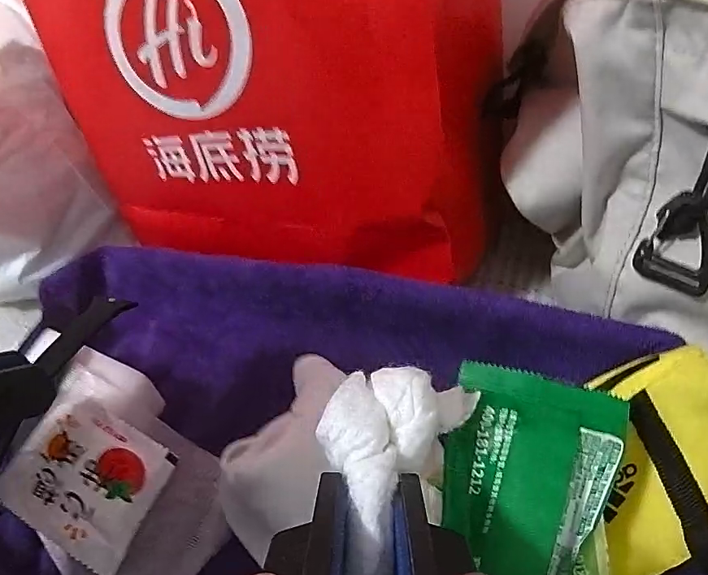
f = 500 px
How far back is point 153,225 relative to point 684,100, as seen by the camera (inches)? Spell it out.

six inches

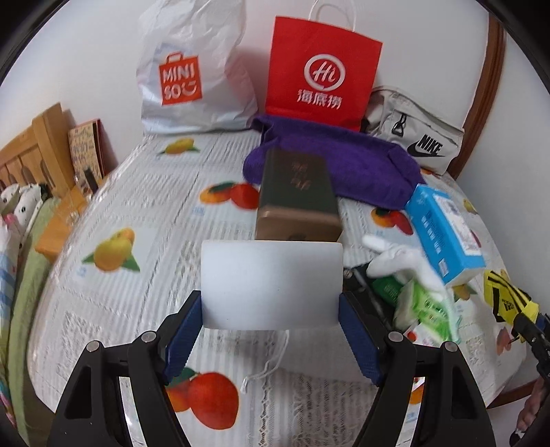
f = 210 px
How far back is point 390,106 relative to point 145,207, as seen by the camera (inches)? Spell it out.

five inches

